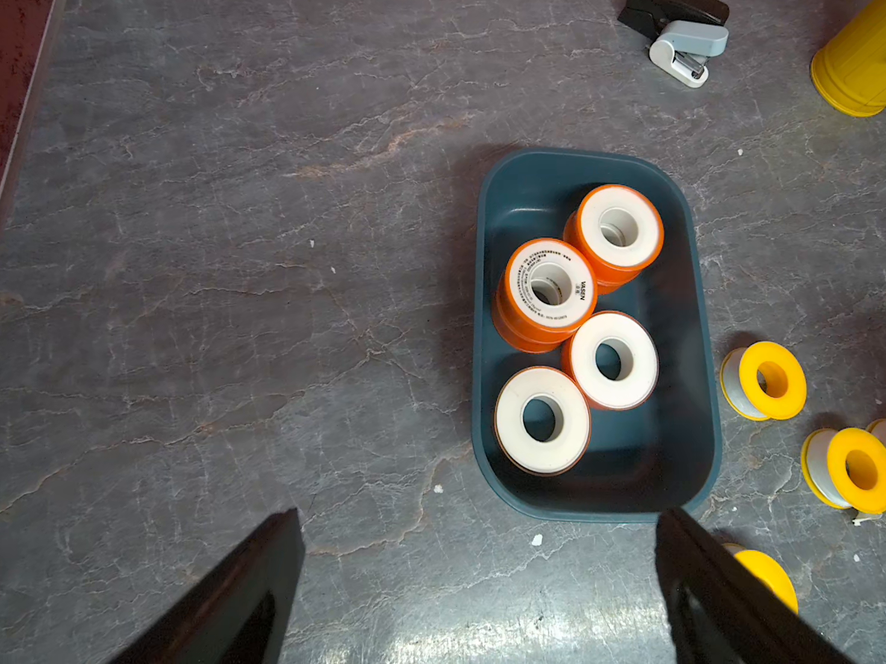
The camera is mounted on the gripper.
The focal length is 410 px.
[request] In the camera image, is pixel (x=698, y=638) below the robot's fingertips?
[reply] yes
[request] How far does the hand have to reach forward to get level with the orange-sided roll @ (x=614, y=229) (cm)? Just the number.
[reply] 26.1
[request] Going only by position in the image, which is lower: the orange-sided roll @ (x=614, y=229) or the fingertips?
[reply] the fingertips
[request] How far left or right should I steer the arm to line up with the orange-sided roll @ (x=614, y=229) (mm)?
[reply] right 114
